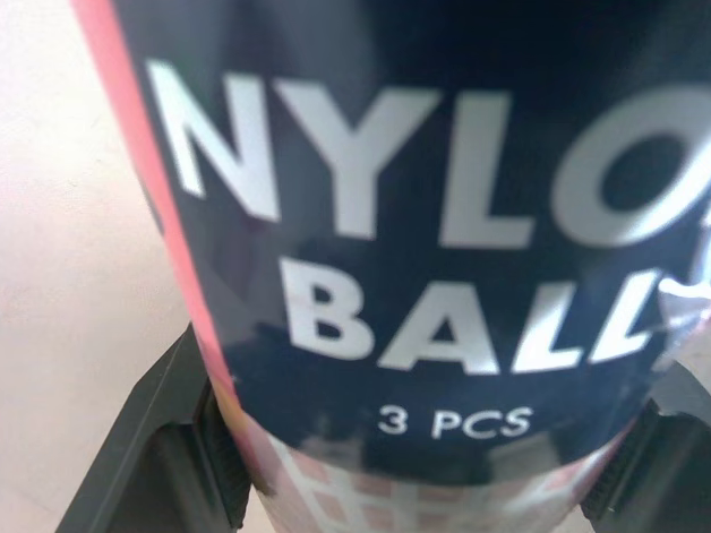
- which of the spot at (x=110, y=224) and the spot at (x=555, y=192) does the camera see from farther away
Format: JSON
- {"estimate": "spot at (x=110, y=224)"}
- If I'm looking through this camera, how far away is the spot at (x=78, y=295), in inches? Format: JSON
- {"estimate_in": 4.3}
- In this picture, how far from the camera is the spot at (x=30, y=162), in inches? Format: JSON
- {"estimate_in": 4.4}
